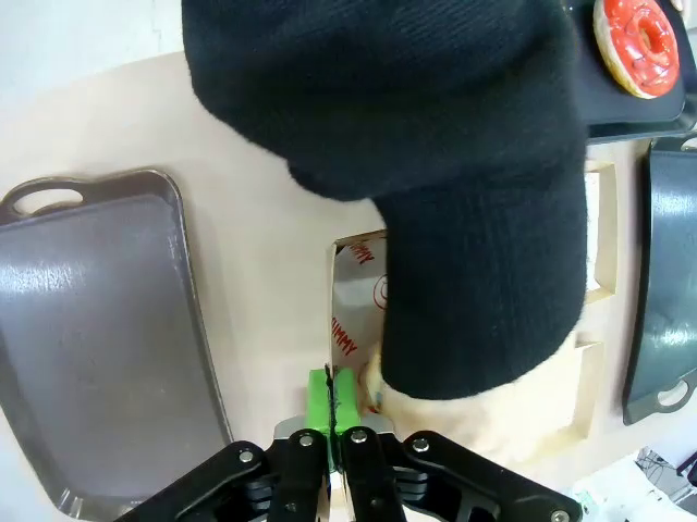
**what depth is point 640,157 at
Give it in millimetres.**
361 mm.

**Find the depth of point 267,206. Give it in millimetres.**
333 mm.

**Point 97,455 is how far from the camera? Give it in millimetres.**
359 mm.

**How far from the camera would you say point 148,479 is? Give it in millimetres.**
372 mm.

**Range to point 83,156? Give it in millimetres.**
299 mm.

